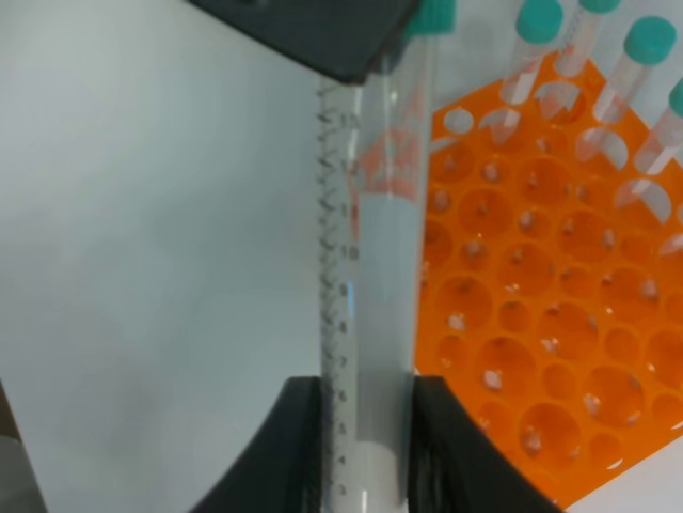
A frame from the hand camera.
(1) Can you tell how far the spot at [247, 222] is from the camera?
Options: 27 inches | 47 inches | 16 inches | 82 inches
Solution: 16 inches
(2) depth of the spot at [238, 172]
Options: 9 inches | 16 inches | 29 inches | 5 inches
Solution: 16 inches
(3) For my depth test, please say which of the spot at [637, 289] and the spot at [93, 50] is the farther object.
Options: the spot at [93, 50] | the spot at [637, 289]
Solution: the spot at [93, 50]
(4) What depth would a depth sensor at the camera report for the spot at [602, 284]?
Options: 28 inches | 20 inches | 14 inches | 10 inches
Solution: 14 inches
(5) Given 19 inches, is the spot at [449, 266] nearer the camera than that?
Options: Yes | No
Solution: Yes
